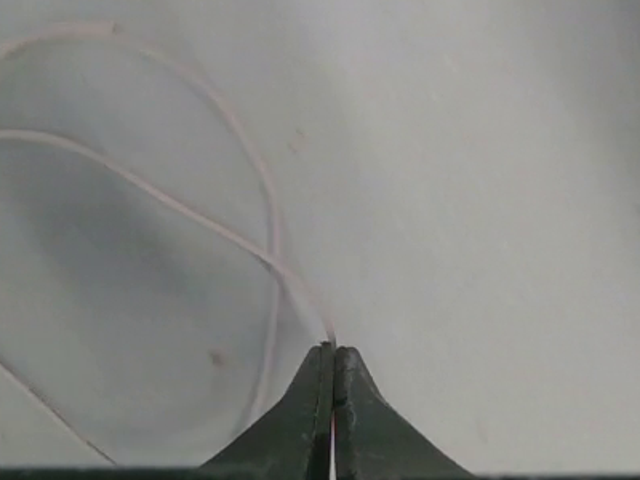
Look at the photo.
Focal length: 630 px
The camera is separated from the spot at (450, 188) by 16.2 centimeters.
The camera sees the spot at (407, 192) at a depth of 16.1 centimeters.
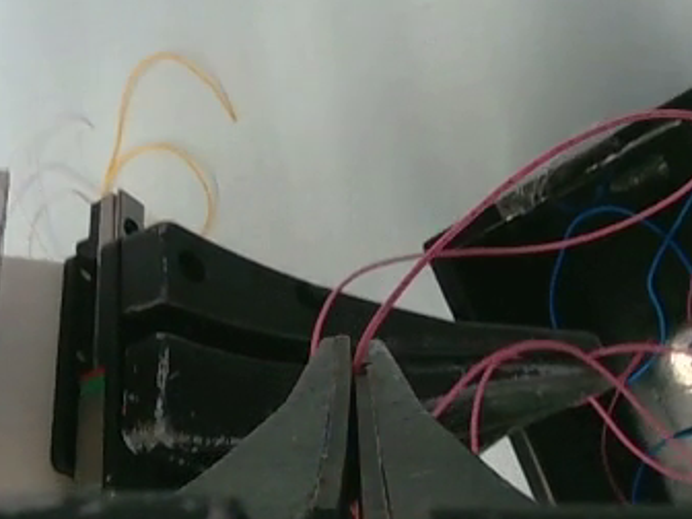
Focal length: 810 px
The camera is separated from the spot at (674, 250) by 34.2 centimeters.
The camera sees the spot at (505, 215) at a depth of 30.3 centimeters.
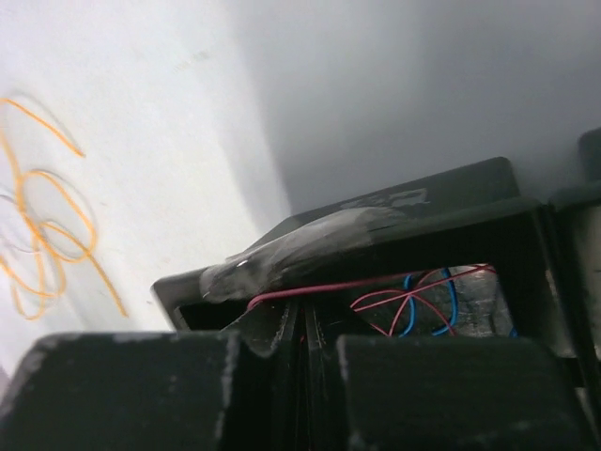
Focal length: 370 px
The camera is separated from the spot at (107, 160) by 24.4 centimeters.
The camera sees the spot at (180, 54) at a depth of 17.9 centimeters.
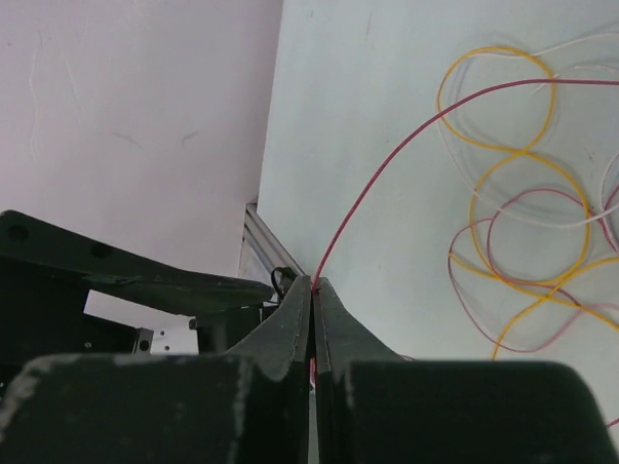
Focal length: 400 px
The camera is separated from the spot at (375, 263) by 41.1 centimeters.
The camera sees the spot at (18, 68) at a depth of 53.8 centimeters.
